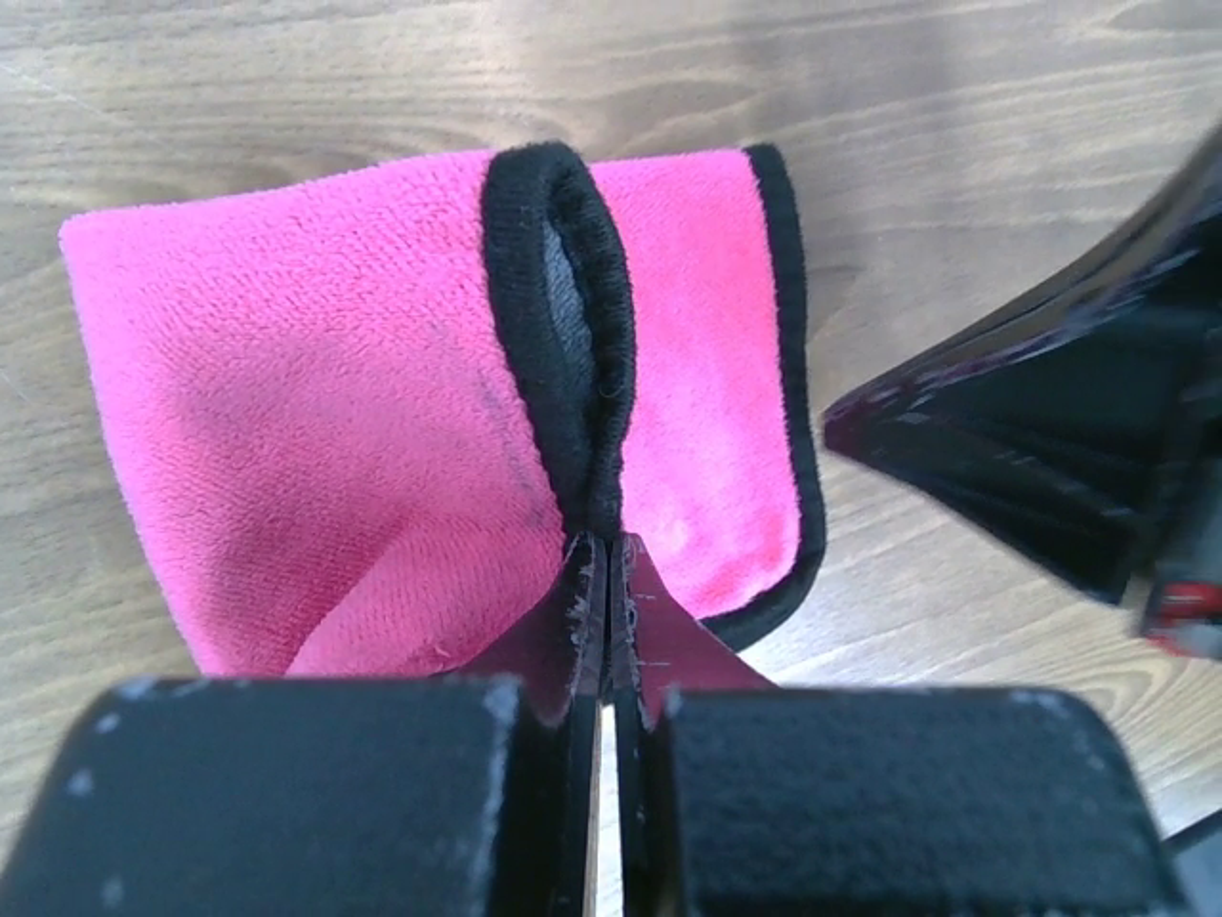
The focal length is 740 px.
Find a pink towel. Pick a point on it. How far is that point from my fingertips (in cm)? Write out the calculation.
Where the fingertips would meet: at (605, 541), depth: about 14.9 cm
Pink towel: at (363, 373), depth: about 15.5 cm
Ahead = object depth - fingertip depth = 15.5 - 14.9 = 0.6 cm
Right of the fingertips: about -5.0 cm
Down from the fingertips: about -3.4 cm
Distance = sqrt(ahead^2 + right^2 + down^2) = sqrt(0.6^2 + (-5.0)^2 + (-3.4)^2) = 6.1 cm
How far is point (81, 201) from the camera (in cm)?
17.0
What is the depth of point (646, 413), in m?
0.20
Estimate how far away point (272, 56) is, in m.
0.18
